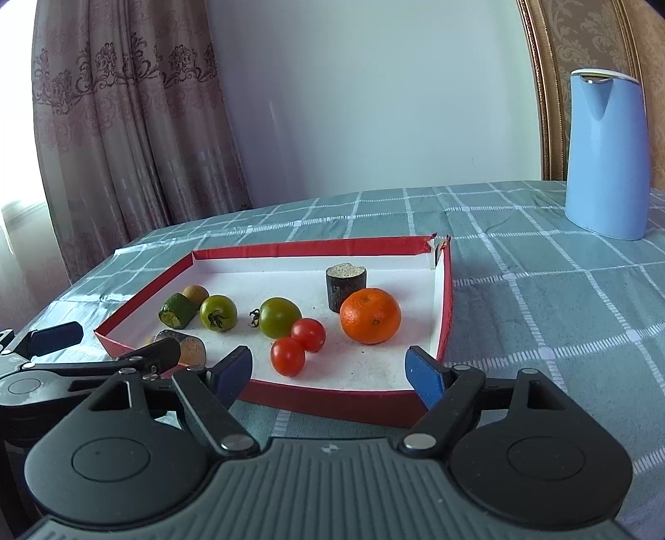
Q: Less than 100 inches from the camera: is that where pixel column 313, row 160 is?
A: yes
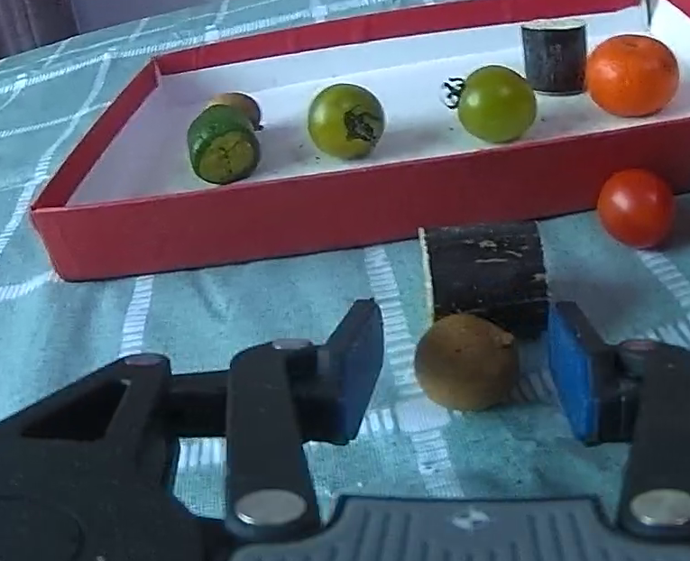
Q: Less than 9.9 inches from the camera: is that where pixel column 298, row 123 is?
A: no
